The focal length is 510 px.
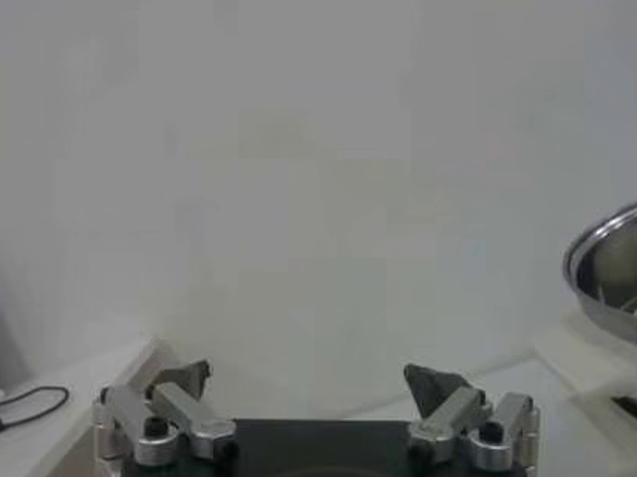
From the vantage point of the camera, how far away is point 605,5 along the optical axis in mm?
584

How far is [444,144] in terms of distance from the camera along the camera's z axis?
0.639m

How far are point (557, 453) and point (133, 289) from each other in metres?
0.560

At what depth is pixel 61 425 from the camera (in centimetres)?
50.7

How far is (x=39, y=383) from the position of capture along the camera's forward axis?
0.697 m

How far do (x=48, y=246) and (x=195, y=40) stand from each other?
0.358 m

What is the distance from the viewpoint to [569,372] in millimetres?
304

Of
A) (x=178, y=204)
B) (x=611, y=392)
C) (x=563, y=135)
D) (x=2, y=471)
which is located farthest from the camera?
(x=178, y=204)

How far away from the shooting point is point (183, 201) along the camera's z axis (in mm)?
684

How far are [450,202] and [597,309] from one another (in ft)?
1.149

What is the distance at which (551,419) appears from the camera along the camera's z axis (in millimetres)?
558

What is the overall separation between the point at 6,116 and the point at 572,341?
28.64 inches

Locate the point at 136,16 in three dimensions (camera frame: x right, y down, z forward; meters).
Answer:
(-0.233, -0.284, 0.640)

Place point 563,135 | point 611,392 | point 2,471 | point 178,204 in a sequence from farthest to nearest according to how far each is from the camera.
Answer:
point 178,204 > point 563,135 > point 2,471 > point 611,392

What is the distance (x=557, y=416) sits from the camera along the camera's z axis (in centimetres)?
55.9

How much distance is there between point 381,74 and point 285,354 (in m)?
0.392

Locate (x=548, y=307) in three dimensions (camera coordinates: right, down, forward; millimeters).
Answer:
(295, 90, 669)

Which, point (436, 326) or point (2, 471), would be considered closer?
point (2, 471)

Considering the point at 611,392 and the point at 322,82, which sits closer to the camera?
the point at 611,392

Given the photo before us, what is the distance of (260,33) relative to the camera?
632 millimetres

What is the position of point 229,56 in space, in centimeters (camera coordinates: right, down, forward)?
(-11.3, -23.0, 64.1)

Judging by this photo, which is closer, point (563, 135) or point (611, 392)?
point (611, 392)

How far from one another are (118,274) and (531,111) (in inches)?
22.92
